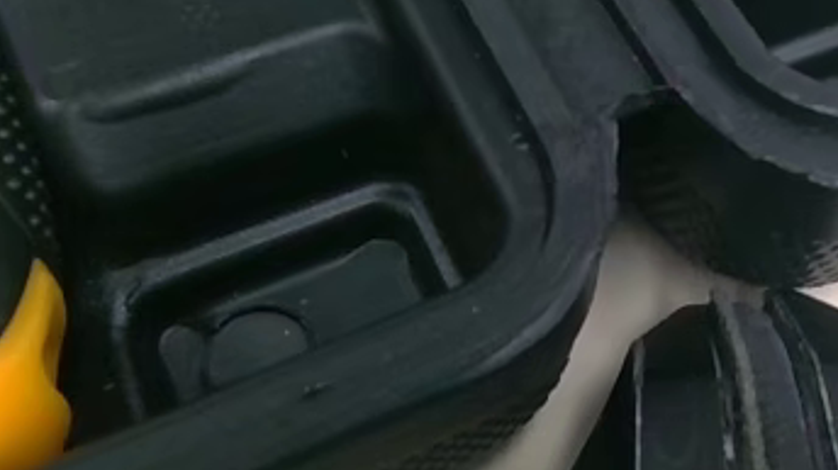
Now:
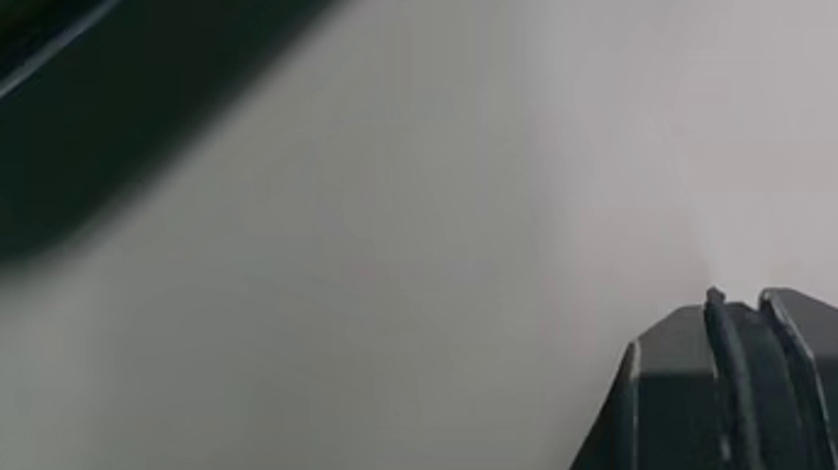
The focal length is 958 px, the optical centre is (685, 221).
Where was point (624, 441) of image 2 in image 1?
on the gripper
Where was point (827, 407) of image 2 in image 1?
on the gripper
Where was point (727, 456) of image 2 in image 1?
on the gripper
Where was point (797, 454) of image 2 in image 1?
on the gripper
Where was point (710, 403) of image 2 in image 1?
on the gripper
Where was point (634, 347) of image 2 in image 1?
on the gripper
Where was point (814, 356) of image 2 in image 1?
on the gripper
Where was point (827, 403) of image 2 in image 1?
on the gripper
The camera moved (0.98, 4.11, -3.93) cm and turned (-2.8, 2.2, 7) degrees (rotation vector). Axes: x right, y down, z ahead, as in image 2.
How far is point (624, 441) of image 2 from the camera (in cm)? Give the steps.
Match in image 1: it moves with the camera, so can't triangulate
Depth by eye ≈ 6.7 cm
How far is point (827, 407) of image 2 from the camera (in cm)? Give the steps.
Match in image 1: it moves with the camera, so can't triangulate
Depth by eye ≈ 6.7 cm
